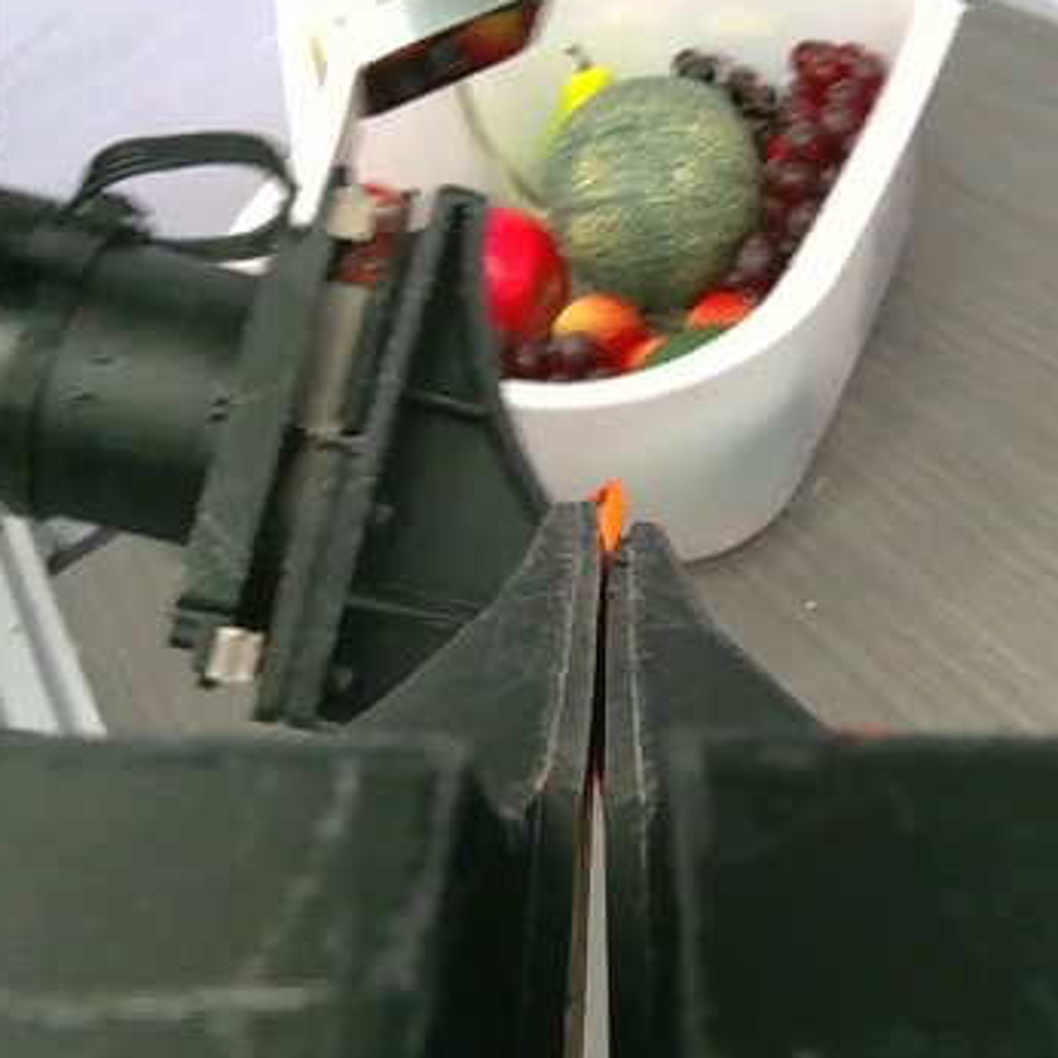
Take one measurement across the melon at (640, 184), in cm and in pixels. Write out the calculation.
True span ~ 10.7 cm
Edges: (552, 152), (753, 226)
Span in pixels = sqrt((753 - 552)**2 + (226 - 152)**2) = 214 px
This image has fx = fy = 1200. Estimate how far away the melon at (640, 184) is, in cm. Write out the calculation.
Depth = focal length * true span / span in pixels = 1200 * 10.7 / 214 = 60.0 cm
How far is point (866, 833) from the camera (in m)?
0.033
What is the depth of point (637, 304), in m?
0.614
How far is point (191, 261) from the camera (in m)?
0.227
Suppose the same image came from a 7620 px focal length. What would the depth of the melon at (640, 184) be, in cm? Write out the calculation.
Depth = focal length * true span / span in pixels = 7620 * 10.7 / 214 = 381.0 cm
